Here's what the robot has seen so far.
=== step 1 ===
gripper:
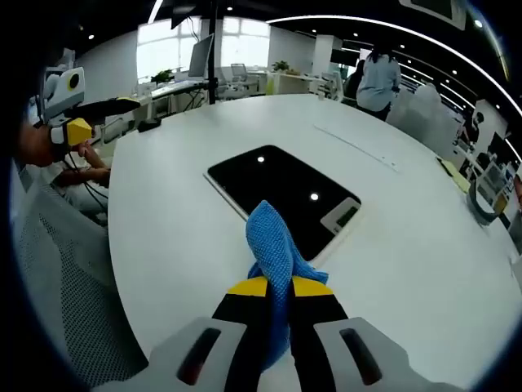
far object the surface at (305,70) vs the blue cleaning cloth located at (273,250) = the surface at (305,70)
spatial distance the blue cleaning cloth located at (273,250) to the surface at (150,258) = 0.168 meters
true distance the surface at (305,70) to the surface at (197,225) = 6.772 meters
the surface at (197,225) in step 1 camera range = 0.211 meters
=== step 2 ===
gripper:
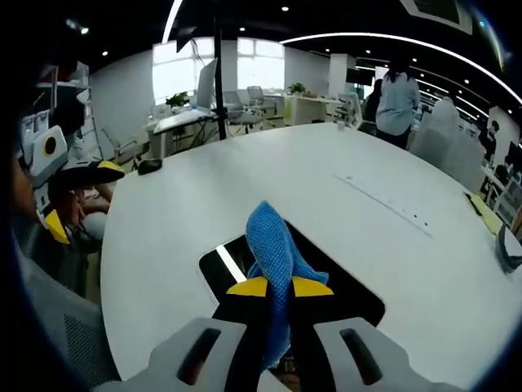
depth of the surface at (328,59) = 4.642 meters
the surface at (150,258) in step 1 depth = 0.166 meters
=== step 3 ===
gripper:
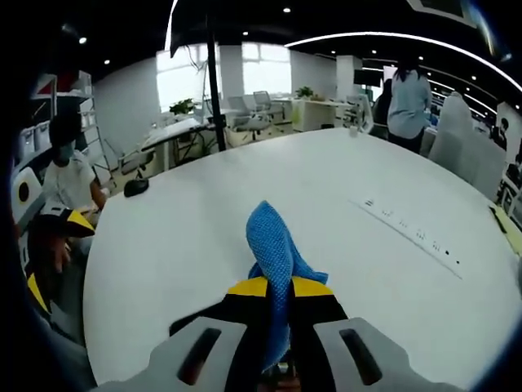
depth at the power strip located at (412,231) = 0.233 meters
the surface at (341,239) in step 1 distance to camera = 0.207 meters
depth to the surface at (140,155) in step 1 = 0.337 meters
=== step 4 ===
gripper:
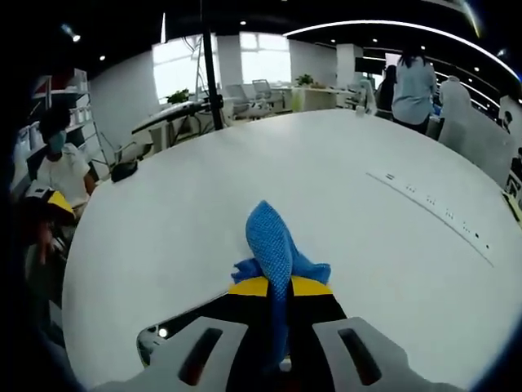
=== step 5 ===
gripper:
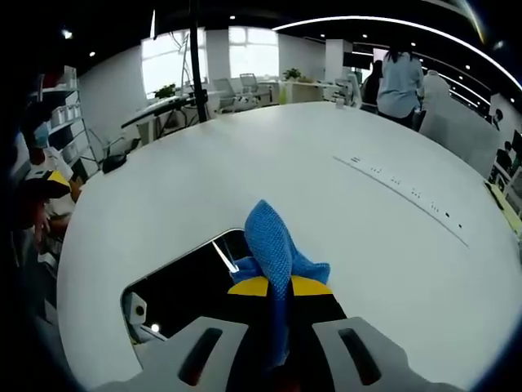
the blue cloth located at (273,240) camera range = 0.112 meters
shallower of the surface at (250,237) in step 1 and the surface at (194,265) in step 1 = the surface at (250,237) in step 1
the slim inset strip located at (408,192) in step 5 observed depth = 0.211 meters
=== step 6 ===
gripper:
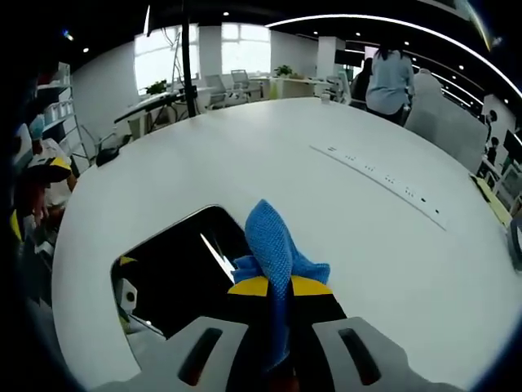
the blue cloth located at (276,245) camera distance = 0.109 meters
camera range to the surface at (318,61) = 4.432 meters
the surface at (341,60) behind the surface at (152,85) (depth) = 0.833 meters
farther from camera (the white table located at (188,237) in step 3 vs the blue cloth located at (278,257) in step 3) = the white table
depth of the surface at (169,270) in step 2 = 0.208 meters
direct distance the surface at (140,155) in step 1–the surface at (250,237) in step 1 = 0.412 meters
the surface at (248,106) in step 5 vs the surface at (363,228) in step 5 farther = the surface at (248,106) in step 5
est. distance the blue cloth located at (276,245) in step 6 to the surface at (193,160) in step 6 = 0.247 meters
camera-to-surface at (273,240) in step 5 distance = 0.113 meters
